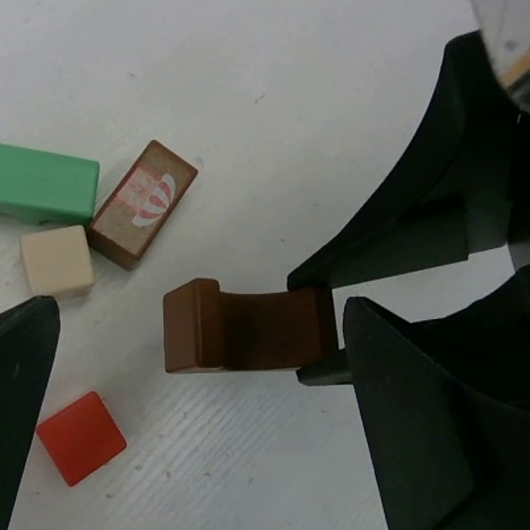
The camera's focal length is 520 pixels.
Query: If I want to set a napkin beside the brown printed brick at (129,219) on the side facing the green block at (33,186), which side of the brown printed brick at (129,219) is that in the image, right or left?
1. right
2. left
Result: 2
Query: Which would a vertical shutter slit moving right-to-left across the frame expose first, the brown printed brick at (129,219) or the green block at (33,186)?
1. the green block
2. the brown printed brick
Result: 2
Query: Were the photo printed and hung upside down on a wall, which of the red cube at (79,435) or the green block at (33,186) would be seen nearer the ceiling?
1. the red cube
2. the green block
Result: 1
